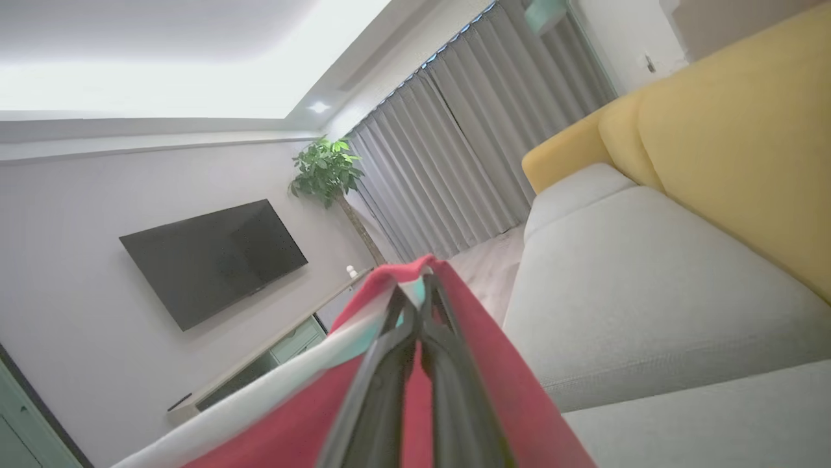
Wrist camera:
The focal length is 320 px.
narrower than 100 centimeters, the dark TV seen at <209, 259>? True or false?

True

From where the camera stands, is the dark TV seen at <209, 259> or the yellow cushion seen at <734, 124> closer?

The yellow cushion

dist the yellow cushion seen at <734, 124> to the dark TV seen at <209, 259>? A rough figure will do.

About 2.77 meters

